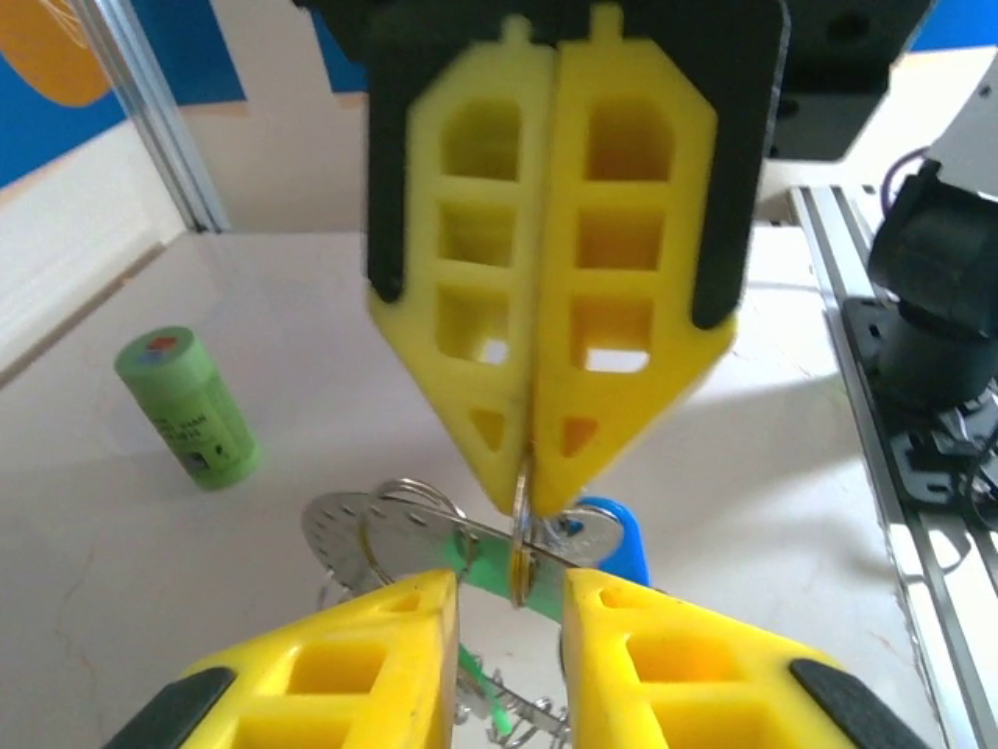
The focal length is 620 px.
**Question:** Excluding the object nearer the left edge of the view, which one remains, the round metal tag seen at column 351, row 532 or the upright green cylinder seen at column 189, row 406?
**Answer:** The round metal tag

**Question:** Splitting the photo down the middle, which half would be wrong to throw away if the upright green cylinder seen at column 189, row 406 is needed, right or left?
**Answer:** Left

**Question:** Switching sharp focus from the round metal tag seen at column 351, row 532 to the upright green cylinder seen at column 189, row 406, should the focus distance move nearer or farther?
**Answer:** Farther

